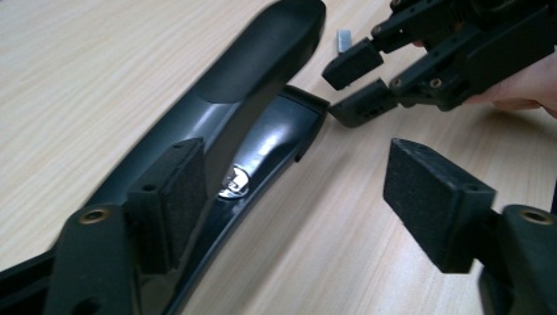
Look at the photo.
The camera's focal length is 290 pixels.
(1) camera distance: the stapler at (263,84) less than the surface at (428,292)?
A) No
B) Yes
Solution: B)
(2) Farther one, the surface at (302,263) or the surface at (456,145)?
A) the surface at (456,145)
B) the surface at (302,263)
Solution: A)
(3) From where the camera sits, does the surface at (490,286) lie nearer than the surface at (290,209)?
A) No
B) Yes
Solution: B)
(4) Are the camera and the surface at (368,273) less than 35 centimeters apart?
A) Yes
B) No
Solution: A)
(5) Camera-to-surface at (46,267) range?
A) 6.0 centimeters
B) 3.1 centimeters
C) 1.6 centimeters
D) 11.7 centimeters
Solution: A)
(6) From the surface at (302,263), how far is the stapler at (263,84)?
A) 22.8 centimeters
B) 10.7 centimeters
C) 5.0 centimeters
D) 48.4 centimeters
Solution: B)
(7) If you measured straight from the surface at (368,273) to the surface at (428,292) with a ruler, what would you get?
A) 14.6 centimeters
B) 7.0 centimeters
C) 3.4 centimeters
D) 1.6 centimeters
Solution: C)
